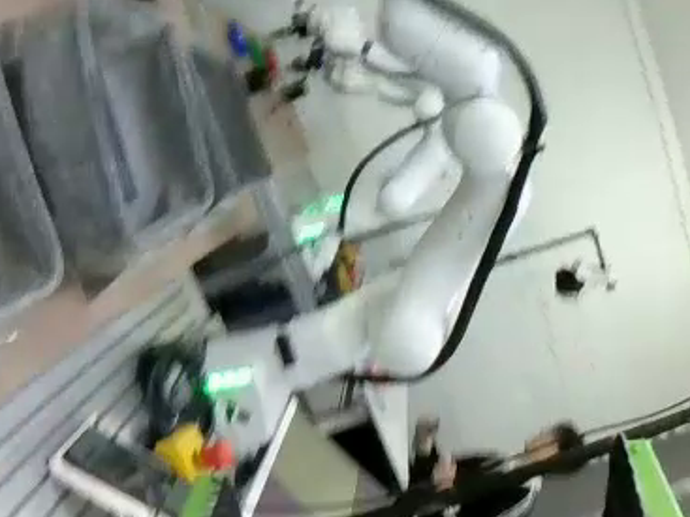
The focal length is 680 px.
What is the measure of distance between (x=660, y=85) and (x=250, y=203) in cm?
284.7

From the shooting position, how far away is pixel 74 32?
0.460 metres

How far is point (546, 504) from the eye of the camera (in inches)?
145.22

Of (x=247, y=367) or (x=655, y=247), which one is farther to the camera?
(x=655, y=247)

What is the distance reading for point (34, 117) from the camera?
0.469 meters

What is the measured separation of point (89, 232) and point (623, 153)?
335.2 cm

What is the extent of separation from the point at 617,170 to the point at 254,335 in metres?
2.863

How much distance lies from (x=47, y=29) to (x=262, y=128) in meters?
1.783

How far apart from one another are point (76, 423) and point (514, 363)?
3280 mm

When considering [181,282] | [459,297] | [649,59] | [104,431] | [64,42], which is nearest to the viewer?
[64,42]

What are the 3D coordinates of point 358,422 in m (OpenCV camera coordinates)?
(0.043, 0.572, 2.331)

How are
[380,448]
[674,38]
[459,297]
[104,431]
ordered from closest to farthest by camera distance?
[104,431]
[459,297]
[380,448]
[674,38]

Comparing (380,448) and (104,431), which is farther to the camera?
(380,448)

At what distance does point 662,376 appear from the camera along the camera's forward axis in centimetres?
364.5

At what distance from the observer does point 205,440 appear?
3.133 feet

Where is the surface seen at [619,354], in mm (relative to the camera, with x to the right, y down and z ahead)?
(1566, 541, 3635)

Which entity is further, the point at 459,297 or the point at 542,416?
the point at 542,416

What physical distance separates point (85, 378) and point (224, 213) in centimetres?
38.4

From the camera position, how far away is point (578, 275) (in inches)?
95.45

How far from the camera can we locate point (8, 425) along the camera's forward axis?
1.961 feet

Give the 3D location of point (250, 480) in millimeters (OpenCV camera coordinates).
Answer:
(-153, 351, 1034)

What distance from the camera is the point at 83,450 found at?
2.179 ft

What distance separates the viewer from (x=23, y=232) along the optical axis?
41.7 centimetres
